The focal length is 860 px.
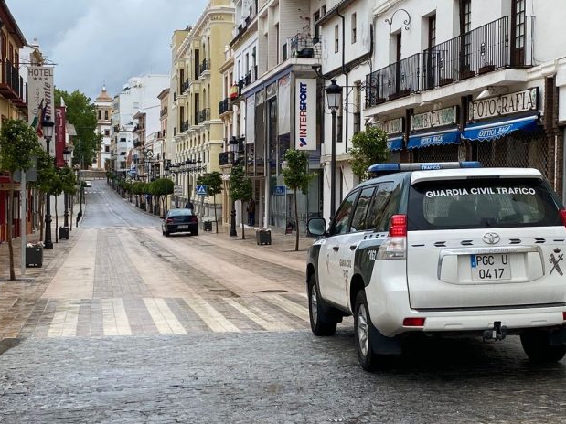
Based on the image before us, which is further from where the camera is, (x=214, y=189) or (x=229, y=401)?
(x=214, y=189)

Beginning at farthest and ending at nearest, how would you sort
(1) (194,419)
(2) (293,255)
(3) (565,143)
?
(2) (293,255)
(3) (565,143)
(1) (194,419)

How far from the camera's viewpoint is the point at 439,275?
703 centimetres

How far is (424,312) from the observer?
23.1 ft

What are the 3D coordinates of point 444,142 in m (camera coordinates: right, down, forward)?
(4.36, -1.89, 23.01)

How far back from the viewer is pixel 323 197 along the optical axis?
3825 centimetres

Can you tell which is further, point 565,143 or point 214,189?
point 214,189

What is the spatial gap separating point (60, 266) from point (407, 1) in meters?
13.1

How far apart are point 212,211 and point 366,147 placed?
5135 cm

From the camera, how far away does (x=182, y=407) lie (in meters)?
6.64

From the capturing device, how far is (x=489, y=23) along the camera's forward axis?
19750mm

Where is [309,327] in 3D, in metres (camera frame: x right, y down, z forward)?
(0.34, 1.50, 11.10)

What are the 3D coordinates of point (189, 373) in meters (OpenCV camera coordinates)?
(-0.87, 1.51, 8.02)

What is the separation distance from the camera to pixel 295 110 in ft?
126

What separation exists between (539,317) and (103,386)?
380 cm

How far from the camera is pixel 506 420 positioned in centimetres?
596

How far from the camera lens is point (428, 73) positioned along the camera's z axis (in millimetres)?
23645

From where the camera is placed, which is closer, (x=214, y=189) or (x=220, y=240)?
(x=220, y=240)

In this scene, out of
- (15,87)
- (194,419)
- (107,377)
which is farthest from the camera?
(15,87)

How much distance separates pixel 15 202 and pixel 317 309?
124 ft

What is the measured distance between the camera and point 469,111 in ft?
72.0

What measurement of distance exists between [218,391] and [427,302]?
6.21ft

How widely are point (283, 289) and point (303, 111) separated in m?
21.9
